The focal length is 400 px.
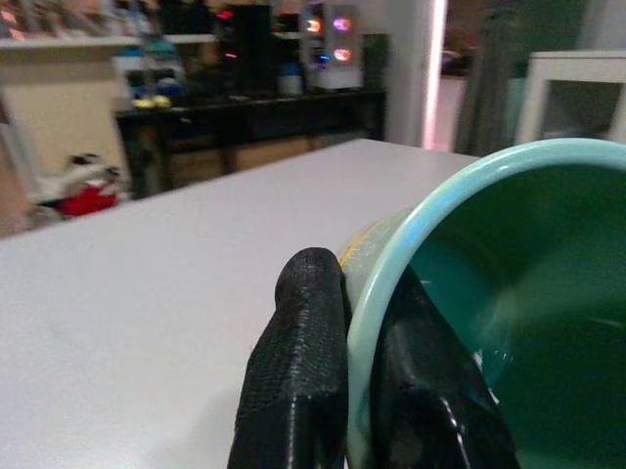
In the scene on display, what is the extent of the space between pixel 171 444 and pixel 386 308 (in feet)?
0.772

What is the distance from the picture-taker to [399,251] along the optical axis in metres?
0.064

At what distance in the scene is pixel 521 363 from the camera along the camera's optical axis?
12.7 centimetres

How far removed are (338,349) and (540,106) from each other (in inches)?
49.96

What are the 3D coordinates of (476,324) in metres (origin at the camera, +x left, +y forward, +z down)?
(-0.054, 0.136, 0.031)

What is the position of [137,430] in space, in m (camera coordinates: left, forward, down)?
(0.115, 0.253, 0.125)

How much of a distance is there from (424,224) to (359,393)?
2.9 cm

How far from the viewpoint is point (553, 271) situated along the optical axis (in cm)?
11.5

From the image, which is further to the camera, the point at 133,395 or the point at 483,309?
the point at 133,395

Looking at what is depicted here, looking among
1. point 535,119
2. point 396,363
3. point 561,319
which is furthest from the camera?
point 535,119

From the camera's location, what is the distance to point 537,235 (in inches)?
4.31

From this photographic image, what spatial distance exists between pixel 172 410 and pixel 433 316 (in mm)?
255

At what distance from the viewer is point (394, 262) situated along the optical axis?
0.064 metres

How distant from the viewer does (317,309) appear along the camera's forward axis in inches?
2.57

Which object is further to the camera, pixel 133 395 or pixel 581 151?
pixel 133 395

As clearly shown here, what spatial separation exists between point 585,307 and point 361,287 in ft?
0.265

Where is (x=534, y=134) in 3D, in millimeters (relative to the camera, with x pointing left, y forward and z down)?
(-622, 1137, -285)

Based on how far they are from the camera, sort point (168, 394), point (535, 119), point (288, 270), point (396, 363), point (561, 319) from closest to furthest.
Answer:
point (396, 363) < point (288, 270) < point (561, 319) < point (168, 394) < point (535, 119)

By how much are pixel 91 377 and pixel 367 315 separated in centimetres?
30.5

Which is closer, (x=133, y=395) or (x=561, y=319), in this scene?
(x=561, y=319)

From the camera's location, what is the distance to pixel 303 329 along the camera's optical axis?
2.40 inches

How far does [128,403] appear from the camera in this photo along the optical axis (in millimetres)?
272

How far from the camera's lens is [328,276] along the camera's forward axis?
75 millimetres
